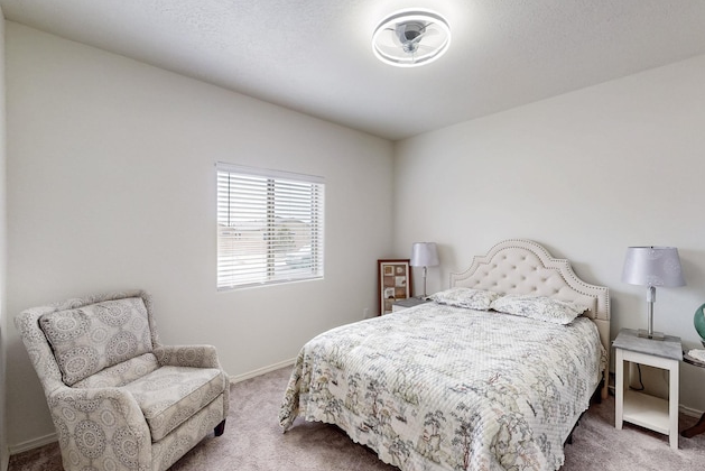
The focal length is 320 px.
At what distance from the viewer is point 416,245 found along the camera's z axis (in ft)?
12.7

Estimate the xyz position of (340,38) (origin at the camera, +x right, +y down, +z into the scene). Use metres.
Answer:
(-0.08, -1.32, 2.15)

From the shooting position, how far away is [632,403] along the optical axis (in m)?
2.45

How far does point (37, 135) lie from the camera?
6.82ft

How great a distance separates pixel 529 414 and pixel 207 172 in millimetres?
2850

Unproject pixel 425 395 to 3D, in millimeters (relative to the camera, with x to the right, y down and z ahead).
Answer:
(366, 804, 1620)

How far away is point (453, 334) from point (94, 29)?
3.20 metres

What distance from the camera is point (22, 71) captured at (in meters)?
2.03

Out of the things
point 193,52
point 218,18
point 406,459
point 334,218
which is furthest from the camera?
point 334,218

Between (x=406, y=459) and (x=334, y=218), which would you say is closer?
(x=406, y=459)

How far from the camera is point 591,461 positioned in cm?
194

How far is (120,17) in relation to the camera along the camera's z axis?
6.41 feet

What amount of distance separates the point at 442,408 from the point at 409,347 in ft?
1.82

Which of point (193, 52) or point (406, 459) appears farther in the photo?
point (193, 52)

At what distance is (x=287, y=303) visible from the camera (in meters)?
3.42

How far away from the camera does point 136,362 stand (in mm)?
2112

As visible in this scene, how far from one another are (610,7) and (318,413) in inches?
120

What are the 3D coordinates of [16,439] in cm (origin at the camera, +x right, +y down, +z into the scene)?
(-212, 128, 200)

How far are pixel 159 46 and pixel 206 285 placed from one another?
1875 mm

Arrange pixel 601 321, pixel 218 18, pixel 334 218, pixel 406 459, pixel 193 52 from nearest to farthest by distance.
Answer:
pixel 406 459 < pixel 218 18 < pixel 193 52 < pixel 601 321 < pixel 334 218

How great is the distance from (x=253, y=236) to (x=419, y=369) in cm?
209

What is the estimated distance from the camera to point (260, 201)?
3229 mm

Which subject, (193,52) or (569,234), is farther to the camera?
(569,234)
